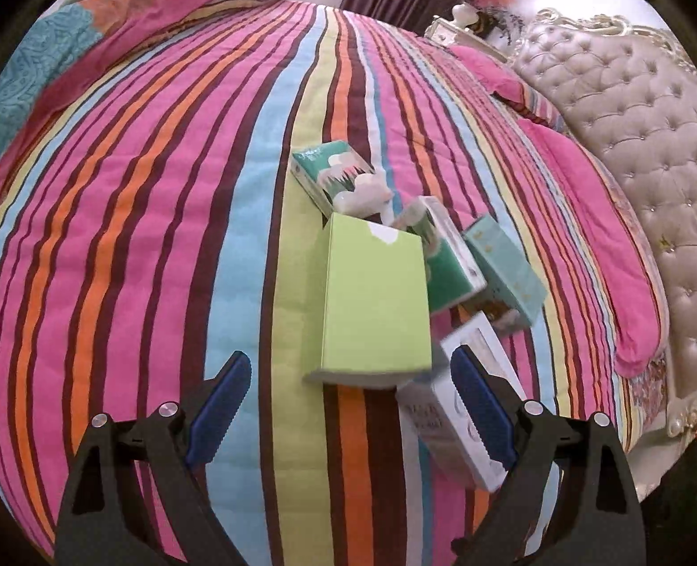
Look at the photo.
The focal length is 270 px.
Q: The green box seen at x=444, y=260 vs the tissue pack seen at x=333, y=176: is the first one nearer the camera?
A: Yep.
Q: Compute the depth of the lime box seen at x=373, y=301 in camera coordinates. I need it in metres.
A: Around 0.128 metres.
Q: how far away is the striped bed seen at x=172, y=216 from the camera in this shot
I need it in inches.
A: Maybe 6.2 inches.
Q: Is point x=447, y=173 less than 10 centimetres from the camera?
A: Nope.
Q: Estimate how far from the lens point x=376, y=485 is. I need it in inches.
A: Around 5.1 inches.
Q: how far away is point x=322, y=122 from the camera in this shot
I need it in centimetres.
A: It's roughly 24.5 centimetres from the lens.
